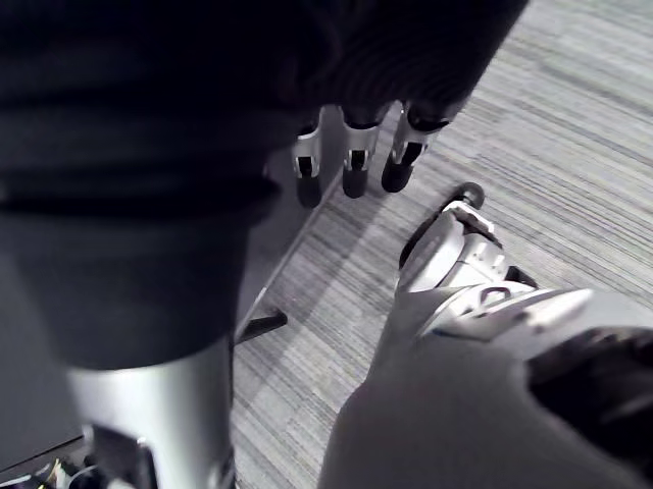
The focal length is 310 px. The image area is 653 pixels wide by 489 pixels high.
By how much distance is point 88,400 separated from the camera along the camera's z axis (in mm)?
63

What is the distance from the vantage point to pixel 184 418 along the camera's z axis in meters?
0.066

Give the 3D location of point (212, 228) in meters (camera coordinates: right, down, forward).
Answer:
(-0.022, -0.006, 0.065)

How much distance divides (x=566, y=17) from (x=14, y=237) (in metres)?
0.858

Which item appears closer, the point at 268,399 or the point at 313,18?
the point at 313,18

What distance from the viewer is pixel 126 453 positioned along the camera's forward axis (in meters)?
0.069

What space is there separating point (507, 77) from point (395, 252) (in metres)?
0.398

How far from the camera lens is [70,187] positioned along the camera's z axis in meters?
0.055

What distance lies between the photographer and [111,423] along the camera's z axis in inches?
2.39

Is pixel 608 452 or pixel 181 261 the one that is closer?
pixel 181 261

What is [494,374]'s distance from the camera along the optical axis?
0.448ft

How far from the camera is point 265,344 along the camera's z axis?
74.9cm

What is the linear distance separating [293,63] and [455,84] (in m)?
0.044

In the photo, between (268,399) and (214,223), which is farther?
(268,399)

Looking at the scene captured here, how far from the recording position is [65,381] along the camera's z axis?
0.169 meters

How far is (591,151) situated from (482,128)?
0.609 ft

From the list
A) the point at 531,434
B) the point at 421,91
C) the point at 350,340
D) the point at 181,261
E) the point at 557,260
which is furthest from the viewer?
the point at 350,340

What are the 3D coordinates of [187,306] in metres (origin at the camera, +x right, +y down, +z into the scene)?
(-0.025, 0.010, 0.061)

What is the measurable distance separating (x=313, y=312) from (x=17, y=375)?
1.923ft

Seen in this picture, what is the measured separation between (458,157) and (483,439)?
2.015 feet

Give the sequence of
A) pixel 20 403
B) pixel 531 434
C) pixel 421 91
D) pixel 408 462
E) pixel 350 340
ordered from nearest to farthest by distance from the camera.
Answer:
pixel 421 91, pixel 531 434, pixel 408 462, pixel 20 403, pixel 350 340

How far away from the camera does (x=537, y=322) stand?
16.1 centimetres

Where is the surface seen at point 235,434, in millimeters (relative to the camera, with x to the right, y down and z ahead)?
(-200, 442, 763)
